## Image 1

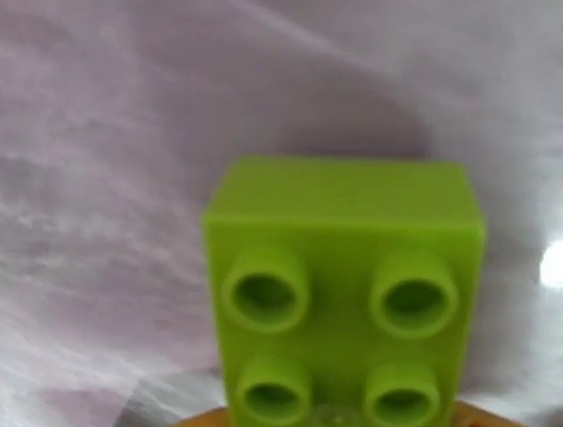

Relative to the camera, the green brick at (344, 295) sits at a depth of 6.2 cm.
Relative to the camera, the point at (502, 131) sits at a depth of 7.4 cm.
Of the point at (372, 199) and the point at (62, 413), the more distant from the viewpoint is the point at (62, 413).
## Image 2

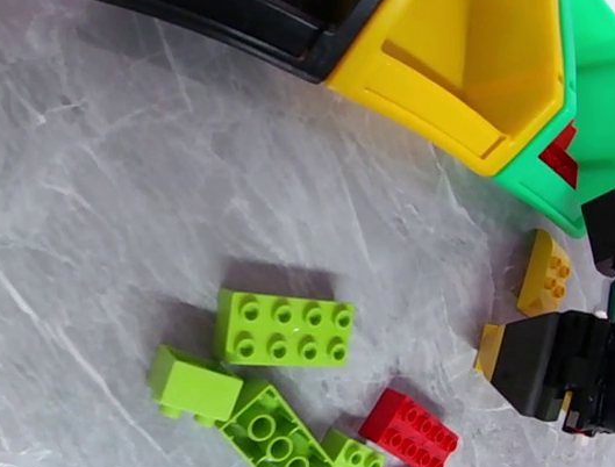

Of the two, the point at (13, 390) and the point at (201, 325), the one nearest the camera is the point at (13, 390).
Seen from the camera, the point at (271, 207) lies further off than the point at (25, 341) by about 5.7 cm.
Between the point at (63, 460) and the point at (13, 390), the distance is 4.1 cm.
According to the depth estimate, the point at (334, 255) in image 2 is 25.4 cm from the camera.
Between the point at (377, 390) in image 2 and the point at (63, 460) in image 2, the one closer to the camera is the point at (63, 460) in image 2.
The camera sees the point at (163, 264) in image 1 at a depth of 9.7 cm.
